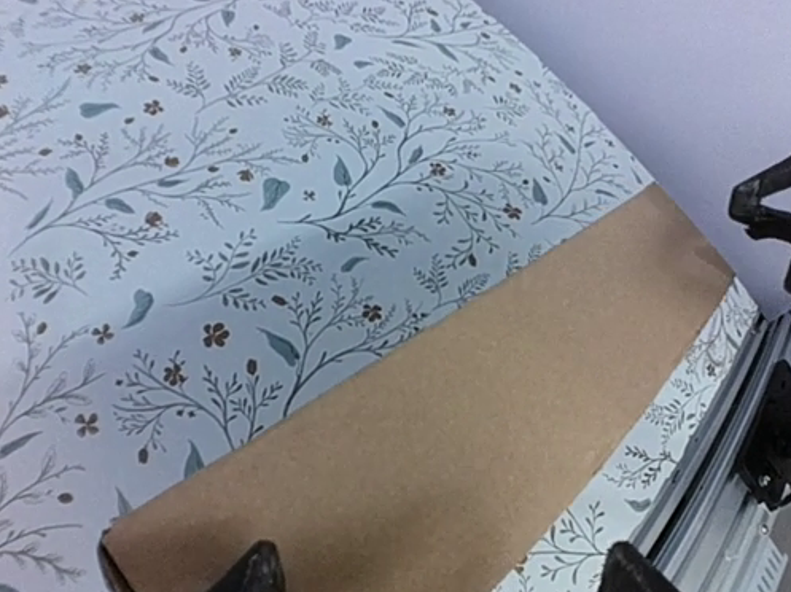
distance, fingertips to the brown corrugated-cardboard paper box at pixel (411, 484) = 2.8 cm
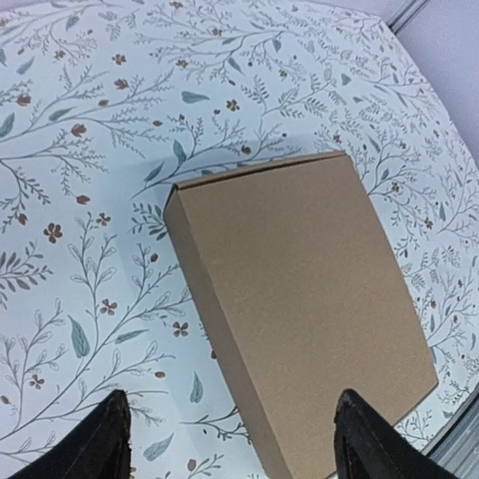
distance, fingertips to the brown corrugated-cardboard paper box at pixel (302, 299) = 16.8 cm
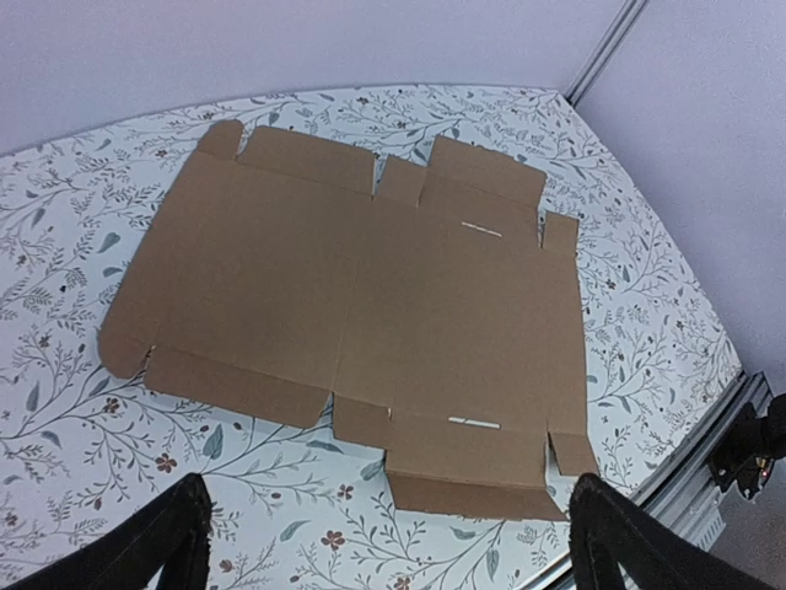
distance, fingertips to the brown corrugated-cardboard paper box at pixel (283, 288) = 35.6 cm
